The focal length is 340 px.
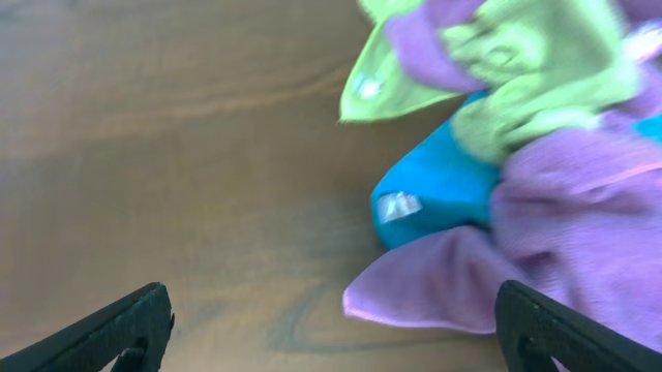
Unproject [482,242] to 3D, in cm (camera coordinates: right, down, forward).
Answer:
(9.4, 3.5, 20.3)

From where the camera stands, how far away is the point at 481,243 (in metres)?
0.201

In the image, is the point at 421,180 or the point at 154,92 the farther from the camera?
the point at 154,92

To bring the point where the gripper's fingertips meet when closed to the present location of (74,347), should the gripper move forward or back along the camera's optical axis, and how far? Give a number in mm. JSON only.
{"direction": "back", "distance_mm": 33}

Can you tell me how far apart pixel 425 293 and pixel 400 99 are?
173mm

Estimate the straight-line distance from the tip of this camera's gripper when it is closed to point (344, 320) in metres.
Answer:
0.157

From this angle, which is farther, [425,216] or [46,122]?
[46,122]

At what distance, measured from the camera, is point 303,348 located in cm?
23.2

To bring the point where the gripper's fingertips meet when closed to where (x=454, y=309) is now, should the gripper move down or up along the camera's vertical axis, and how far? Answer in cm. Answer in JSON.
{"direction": "down", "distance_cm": 4.3}

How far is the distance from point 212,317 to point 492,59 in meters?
0.281

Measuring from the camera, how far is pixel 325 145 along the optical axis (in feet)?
1.000

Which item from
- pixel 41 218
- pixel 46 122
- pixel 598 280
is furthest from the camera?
pixel 46 122

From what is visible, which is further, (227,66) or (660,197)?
(227,66)

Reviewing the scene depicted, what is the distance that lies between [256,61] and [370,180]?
18.6 cm

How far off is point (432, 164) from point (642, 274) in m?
0.137

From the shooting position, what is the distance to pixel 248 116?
1.073ft

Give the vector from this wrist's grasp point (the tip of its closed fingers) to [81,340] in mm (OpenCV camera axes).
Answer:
(-47, -5, -31)

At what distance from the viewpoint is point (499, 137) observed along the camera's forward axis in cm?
22.0

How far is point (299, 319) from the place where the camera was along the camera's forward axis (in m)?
0.241

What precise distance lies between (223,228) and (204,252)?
0.024 metres

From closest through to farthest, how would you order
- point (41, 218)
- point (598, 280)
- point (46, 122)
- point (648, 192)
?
1. point (598, 280)
2. point (648, 192)
3. point (41, 218)
4. point (46, 122)

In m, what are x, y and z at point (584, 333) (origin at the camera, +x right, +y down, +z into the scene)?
(0.050, 0.029, 0.064)

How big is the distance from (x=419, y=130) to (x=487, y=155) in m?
0.080

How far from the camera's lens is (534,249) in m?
0.188

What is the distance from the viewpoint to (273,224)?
27.5 centimetres

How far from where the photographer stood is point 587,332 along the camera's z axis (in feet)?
0.211

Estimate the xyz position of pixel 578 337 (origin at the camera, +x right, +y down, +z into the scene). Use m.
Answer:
(0.049, 0.030, 0.064)
